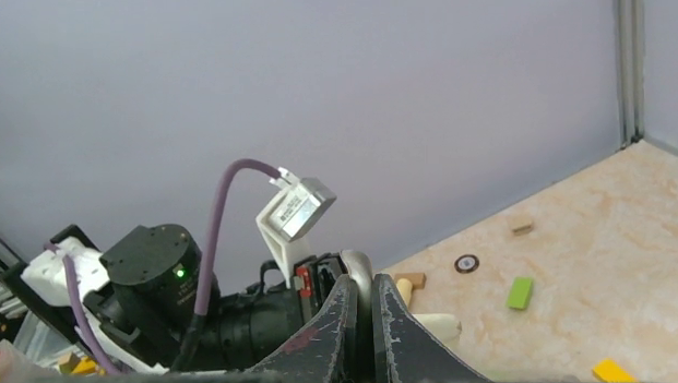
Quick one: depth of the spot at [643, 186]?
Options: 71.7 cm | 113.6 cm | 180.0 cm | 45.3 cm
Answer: 71.7 cm
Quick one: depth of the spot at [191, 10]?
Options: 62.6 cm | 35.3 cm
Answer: 62.6 cm
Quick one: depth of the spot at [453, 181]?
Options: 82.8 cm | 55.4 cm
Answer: 82.8 cm
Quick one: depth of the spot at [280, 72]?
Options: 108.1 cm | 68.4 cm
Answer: 68.4 cm
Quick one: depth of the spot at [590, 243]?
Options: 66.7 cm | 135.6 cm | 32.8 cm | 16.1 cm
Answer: 66.7 cm
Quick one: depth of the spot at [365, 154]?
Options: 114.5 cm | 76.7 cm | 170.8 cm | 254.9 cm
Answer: 76.7 cm
